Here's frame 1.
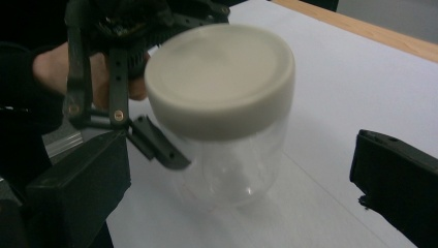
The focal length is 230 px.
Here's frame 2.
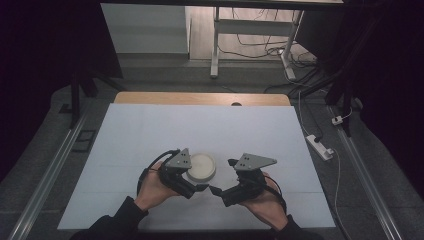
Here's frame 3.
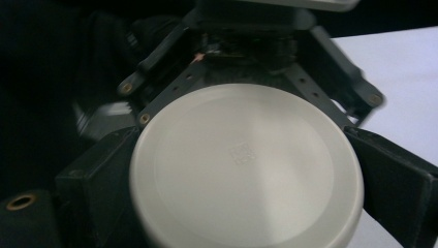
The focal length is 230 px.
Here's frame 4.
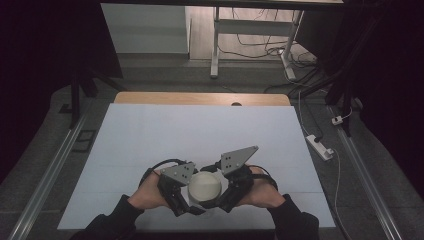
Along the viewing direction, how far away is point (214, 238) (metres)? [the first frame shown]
~0.207m
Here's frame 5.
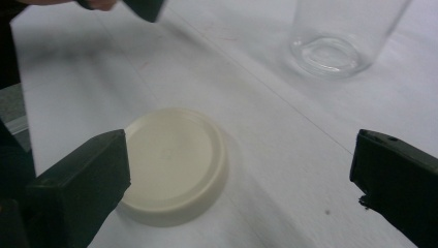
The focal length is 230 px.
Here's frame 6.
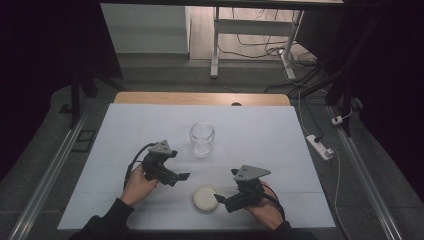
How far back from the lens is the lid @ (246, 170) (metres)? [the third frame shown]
~0.073m
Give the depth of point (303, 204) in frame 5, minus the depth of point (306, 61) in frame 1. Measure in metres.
-0.238m
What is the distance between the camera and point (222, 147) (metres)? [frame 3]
~0.078m
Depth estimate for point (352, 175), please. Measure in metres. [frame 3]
~0.071m
